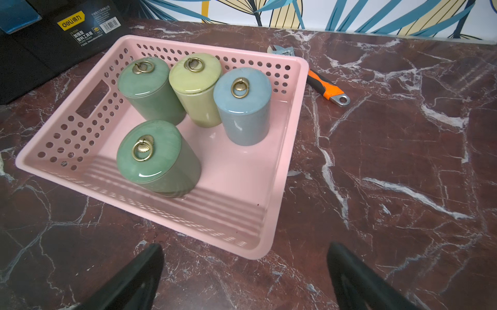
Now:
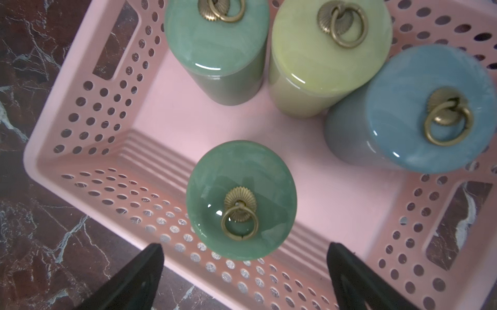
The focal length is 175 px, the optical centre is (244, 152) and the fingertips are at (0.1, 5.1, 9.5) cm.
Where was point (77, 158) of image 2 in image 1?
[52, 165]
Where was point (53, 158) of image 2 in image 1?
[36, 160]
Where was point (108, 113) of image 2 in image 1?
[81, 139]
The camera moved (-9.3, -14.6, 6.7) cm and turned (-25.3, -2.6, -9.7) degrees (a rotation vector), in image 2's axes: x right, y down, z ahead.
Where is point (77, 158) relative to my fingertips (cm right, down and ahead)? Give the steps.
In image 1: (52, 165)
Lens distortion: small
Corrected for the turn = (52, 165) rotated by (25.3, 2.6, 9.7) degrees = (56, 51)
Shift in y = 51 - 158 = -107 px
Pixels from centre = 51 - 152 = -101 px
Depth = (focal length · move down - pixels from centre · move ahead) / shift = (175 · (-14.6) - (-101) · 6.7) / (-107) = (-2555 - (-676.7)) / (-107) = -1878.3 / (-107) = 17.6 cm
Right of the camera = (x - centre x) · depth / focal length = (77 - 244) · 17.6 / 175 = -16.8 cm
Down from the camera = (y - centre y) · depth / focal length = (158 - 152) · 17.6 / 175 = 0.6 cm
From the fingertips = (right, down, depth) - fingertips = (-16.8, 0.6, 17.6) - (0.1, 5.1, 9.5) = (-16.9, -4.5, 8.1) cm
Between the fingers? no
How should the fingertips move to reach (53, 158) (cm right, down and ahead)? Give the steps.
In image 1: (36, 160)
Lens distortion: small
Corrected for the turn = (36, 160) rotated by (25.3, 2.6, 9.7) degrees = (38, 42)
Shift in y = 42 - 158 = -116 px
Pixels from centre = 42 - 152 = -110 px
Depth = (focal length · move down - pixels from centre · move ahead) / shift = (175 · (-14.6) - (-110) · 6.7) / (-116) = (-2555 - (-737)) / (-116) = -1818 / (-116) = 15.7 cm
Right of the camera = (x - centre x) · depth / focal length = (53 - 244) · 15.7 / 175 = -17.1 cm
Down from the camera = (y - centre y) · depth / focal length = (158 - 152) · 15.7 / 175 = 0.5 cm
From the fingertips = (right, down, depth) - fingertips = (-17.1, 0.5, 15.7) - (0.1, 5.1, 9.5) = (-17.2, -4.6, 6.2) cm
Between the fingers? no
